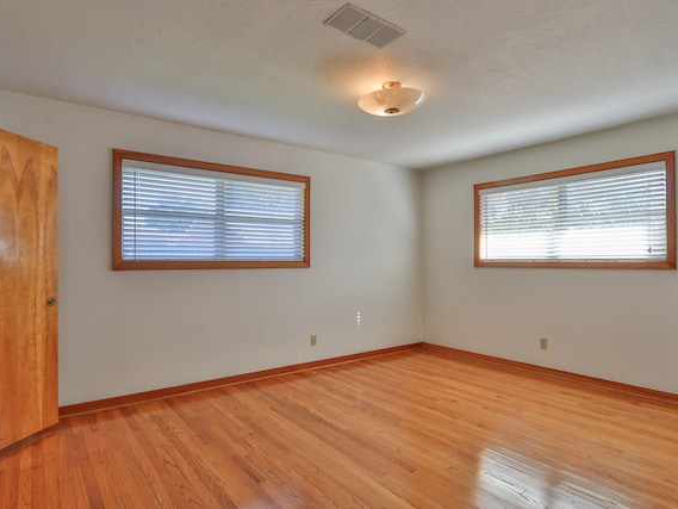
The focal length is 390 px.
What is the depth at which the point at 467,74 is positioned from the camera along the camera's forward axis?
2.65m

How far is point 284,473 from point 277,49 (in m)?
2.46

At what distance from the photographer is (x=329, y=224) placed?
467 centimetres

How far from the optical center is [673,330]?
11.2 feet

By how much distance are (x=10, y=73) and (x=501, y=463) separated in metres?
4.00

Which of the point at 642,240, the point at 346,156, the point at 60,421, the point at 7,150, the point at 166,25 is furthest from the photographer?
the point at 346,156

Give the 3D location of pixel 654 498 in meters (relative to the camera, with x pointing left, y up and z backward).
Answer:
(-1.59, -1.23, -2.00)

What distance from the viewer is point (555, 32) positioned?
7.09ft

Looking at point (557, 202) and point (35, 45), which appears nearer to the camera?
point (35, 45)

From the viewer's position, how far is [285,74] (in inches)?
105

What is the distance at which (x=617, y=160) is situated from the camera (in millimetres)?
3718

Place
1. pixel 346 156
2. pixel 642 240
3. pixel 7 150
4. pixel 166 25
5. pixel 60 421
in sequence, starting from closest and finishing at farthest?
pixel 166 25 < pixel 7 150 < pixel 60 421 < pixel 642 240 < pixel 346 156

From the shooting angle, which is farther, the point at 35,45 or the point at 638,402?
the point at 638,402

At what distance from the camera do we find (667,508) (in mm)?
1926

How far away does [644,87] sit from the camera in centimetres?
285

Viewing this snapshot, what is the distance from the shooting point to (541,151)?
14.1 feet

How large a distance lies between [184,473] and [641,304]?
12.9 ft

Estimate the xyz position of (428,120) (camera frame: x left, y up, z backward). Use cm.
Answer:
(-80, 120, -356)

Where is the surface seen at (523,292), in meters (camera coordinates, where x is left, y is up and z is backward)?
(-2.08, -0.43, -4.46)

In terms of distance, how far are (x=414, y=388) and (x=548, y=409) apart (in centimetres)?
114

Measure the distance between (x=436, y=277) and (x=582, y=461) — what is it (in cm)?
320

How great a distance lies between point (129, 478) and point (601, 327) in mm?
4092

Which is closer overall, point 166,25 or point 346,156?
point 166,25
